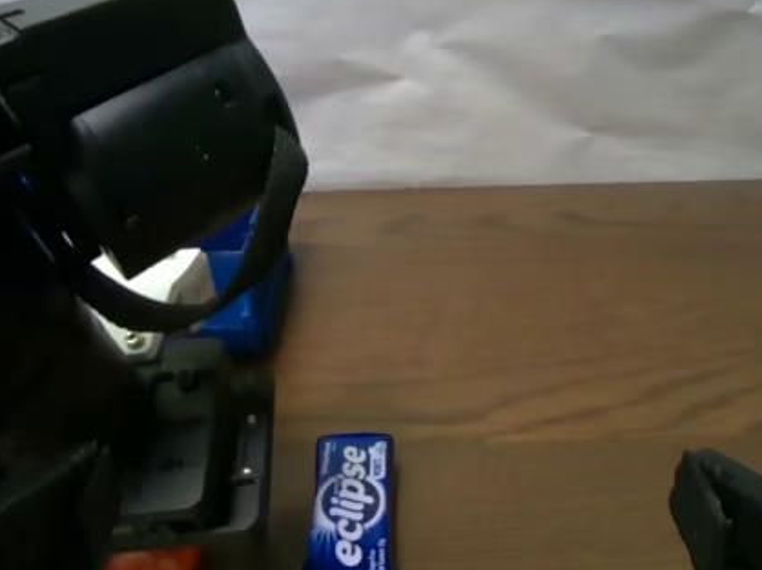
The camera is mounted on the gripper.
Break down the path from the hand to the blue pack near <350, 550> into its three gripper-frame parts. Measure in cm. Answer: That's 2.3 cm left, 14.4 cm down and 8.5 cm forward.
